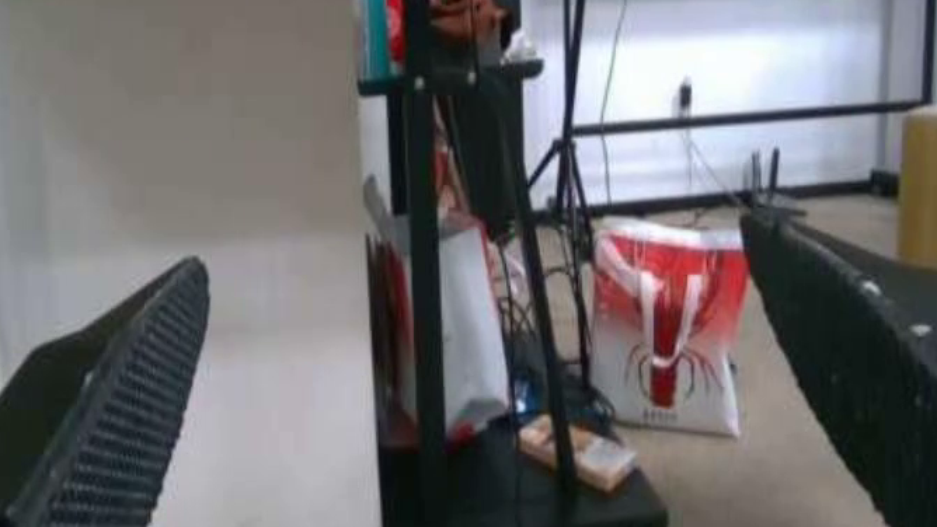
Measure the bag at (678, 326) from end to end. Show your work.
True span ~ 26.4 cm
Opposite edges: (593, 322), (735, 330)
Apparent span = sqrt((735 - 593)**2 + (330 - 322)**2) = 142 px
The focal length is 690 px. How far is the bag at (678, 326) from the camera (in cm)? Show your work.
Distance from the camera = focal length * true span / apparent span = 690 * 26.4 / 142 = 128.3 cm
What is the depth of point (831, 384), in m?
0.098
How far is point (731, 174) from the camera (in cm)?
309.0
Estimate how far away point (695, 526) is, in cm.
110.8
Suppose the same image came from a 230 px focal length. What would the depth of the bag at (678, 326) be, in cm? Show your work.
Distance from the camera = focal length * true span / apparent span = 230 * 26.4 / 142 = 42.8 cm
